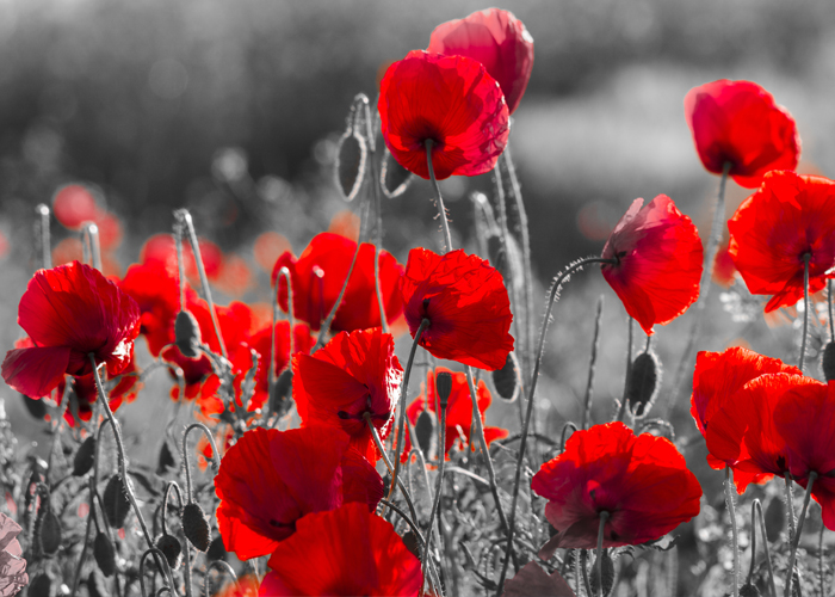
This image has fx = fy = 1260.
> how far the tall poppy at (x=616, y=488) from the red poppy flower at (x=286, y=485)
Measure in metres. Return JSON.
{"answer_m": 0.127}
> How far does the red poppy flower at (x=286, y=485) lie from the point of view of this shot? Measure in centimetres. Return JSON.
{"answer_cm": 47.3}
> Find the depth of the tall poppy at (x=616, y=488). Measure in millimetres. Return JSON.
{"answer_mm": 487}
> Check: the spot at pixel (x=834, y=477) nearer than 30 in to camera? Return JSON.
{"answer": true}
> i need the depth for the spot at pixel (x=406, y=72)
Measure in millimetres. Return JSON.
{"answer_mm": 553}
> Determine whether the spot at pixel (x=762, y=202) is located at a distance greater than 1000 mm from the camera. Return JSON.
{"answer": false}
